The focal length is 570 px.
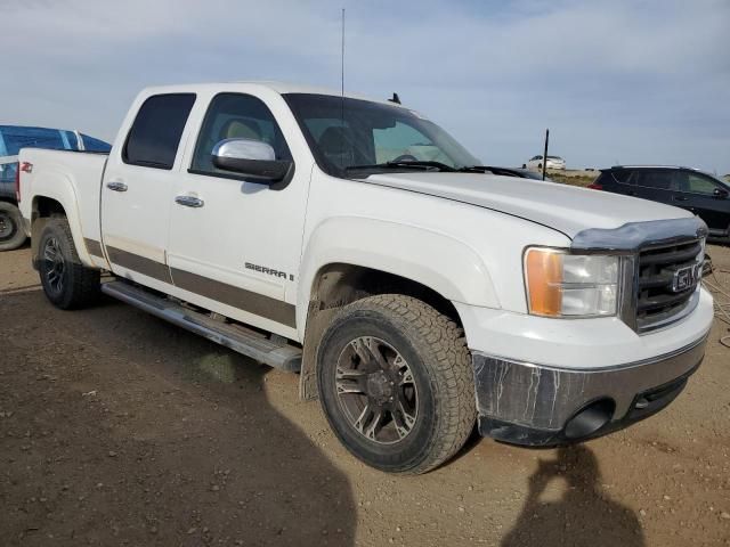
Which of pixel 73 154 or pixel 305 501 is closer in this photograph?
pixel 305 501

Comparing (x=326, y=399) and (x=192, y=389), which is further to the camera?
(x=192, y=389)

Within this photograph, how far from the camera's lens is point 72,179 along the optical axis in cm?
468

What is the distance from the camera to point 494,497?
268cm

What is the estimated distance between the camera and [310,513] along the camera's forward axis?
249 cm

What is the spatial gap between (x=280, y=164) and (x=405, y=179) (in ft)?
2.18

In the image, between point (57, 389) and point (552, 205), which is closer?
point (552, 205)

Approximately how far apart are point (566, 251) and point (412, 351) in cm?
78

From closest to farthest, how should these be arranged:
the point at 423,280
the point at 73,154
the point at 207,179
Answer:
the point at 423,280 < the point at 207,179 < the point at 73,154

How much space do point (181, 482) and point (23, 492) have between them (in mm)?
671

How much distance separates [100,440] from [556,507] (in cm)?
232

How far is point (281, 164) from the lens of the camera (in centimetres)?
299

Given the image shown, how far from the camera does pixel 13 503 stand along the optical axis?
2430 mm

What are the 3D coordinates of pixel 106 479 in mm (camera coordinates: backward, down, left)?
(-2646, 963, 1208)

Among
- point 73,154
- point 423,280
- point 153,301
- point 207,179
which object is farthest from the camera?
point 73,154

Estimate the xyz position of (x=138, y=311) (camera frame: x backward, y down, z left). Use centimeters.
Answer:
(-532, 36, 213)

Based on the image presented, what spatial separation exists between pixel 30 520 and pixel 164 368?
172 centimetres

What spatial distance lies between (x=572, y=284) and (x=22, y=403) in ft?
10.4

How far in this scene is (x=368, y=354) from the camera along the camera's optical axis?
2764 mm

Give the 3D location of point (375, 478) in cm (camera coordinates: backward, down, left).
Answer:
(-278, 101, -5)

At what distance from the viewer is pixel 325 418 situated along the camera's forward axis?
3191 millimetres

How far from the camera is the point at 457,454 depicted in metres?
3.02

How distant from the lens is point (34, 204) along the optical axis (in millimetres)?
5262
